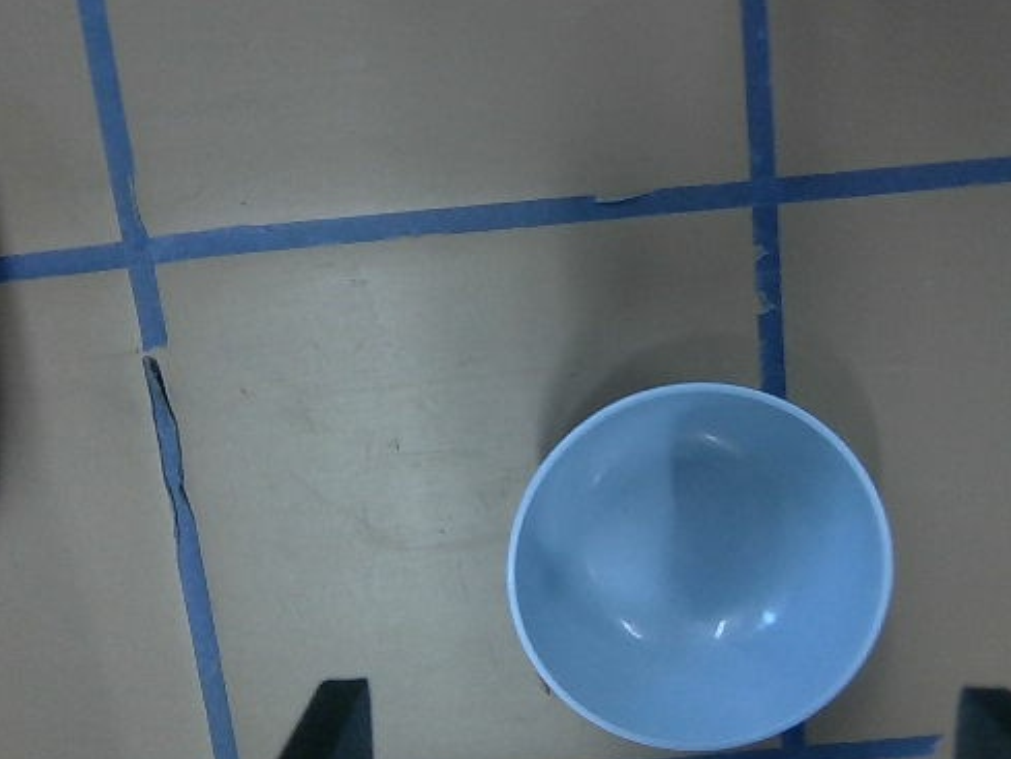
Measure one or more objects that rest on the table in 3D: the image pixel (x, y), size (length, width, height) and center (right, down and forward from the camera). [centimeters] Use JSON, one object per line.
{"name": "light blue bowl", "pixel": [697, 565], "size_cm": [13.1, 12.9, 5.6], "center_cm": [6.9, 6.5, 36.2]}

